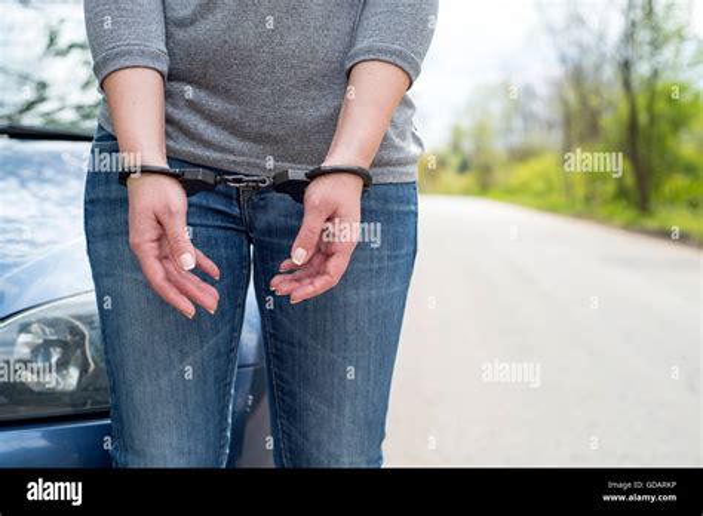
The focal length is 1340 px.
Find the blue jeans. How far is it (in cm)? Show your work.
Location: (295, 338)
Opposite edges: (103, 321), (396, 341)
Size in pixels = √((396 − 103)² + (341 − 321)²) = 294 px
Real size ≈ 29.3 cm
Depth = focal length × real size ÷ size in pixels = 1340 × 29.3 ÷ 294 = 133.5 cm
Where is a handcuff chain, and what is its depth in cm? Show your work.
Location: (245, 181)
Opposite edges: (220, 178), (272, 183)
Size in pixels = √((272 − 220)² + (183 − 178)²) = 52 px
Real size ≈ 5.1 cm
Depth = focal length × real size ÷ size in pixels = 1340 × 5.1 ÷ 52 = 131.4 cm
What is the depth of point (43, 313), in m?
1.604
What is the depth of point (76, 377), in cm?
158.6
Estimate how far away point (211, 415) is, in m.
1.341
